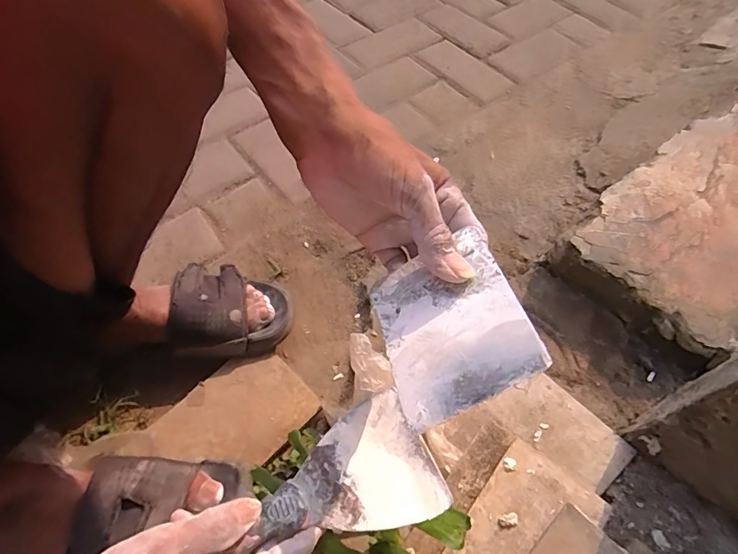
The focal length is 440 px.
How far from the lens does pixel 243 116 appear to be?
2.631ft

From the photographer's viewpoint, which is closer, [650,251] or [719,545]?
[719,545]

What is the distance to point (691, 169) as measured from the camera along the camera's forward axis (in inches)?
22.35

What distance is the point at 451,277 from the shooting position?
0.251m

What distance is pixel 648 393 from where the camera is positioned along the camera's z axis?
18.10 inches

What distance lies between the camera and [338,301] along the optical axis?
0.596 metres

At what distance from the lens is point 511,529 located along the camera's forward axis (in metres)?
0.355

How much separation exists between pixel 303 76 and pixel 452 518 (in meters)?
0.304

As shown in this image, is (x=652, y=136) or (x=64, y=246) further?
(x=652, y=136)

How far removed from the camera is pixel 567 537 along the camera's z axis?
332mm

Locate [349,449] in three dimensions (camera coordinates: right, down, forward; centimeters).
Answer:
(-1.5, 12.9, 33.1)

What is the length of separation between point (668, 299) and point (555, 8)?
0.851m

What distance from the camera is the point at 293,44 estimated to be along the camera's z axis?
266mm

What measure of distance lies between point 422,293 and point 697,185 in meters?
0.484

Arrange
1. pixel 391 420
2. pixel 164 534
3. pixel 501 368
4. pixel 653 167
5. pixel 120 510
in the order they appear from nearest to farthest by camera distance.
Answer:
pixel 501 368, pixel 164 534, pixel 391 420, pixel 120 510, pixel 653 167

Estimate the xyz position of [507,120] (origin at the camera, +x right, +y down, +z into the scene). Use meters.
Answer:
(0.250, -0.283, 0.803)

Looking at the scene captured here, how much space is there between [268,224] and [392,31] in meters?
0.621

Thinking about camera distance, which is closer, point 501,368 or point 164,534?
point 501,368

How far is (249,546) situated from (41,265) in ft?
0.804

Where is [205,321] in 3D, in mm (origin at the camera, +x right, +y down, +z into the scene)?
(-186, 51, 507)

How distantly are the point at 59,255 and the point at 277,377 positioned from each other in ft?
0.862

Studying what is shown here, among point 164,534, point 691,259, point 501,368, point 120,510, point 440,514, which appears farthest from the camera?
point 691,259

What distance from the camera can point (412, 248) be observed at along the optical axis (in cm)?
32.1
